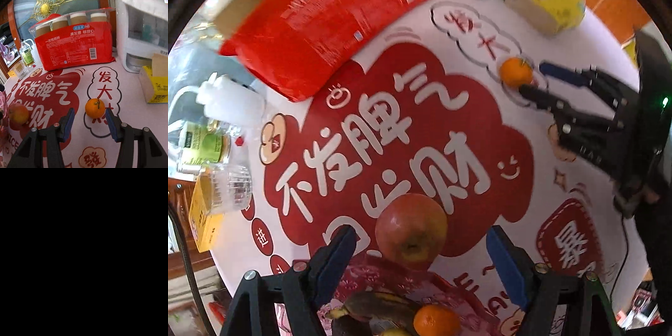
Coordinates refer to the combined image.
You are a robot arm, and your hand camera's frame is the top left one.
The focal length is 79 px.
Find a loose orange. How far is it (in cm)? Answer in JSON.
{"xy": [95, 108], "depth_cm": 13.9}
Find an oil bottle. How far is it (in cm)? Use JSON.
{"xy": [27, 54], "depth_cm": 33.2}
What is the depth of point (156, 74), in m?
0.140
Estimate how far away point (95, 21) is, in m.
0.176
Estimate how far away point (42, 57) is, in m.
0.245
